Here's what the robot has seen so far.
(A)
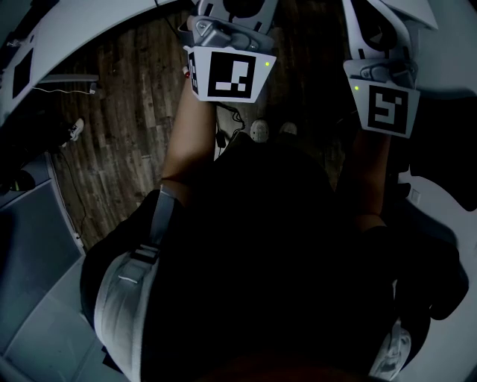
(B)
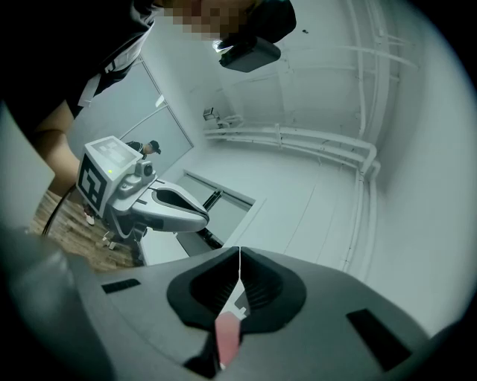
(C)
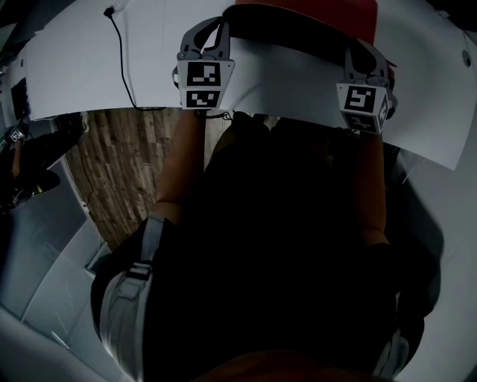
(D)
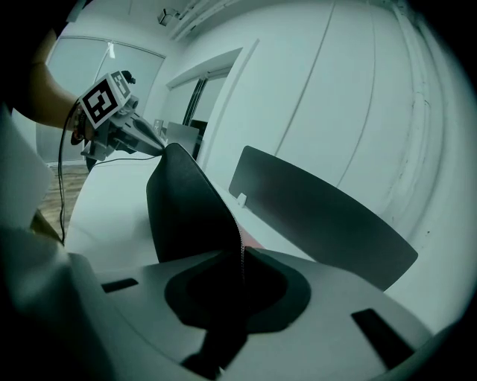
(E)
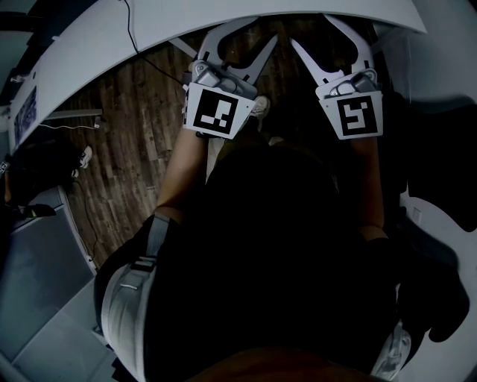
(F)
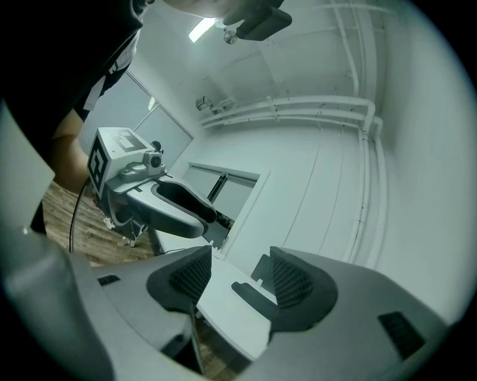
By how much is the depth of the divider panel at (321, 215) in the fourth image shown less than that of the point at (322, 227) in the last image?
52 cm
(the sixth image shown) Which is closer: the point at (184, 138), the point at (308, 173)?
the point at (308, 173)
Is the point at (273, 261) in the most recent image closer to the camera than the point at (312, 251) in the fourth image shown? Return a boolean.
true
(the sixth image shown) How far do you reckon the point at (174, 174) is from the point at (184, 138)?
approximately 91 cm
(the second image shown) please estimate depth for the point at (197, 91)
approximately 203 cm
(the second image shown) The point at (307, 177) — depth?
approximately 138 cm
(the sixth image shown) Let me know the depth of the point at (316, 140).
approximately 124 cm
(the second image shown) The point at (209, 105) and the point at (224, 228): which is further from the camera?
the point at (209, 105)
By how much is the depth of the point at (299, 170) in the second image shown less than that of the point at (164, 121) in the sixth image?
45 cm
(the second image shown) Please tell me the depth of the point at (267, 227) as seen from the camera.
approximately 115 cm
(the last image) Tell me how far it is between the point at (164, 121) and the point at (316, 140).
approximately 286 cm
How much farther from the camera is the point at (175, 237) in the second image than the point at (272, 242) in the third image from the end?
93 cm
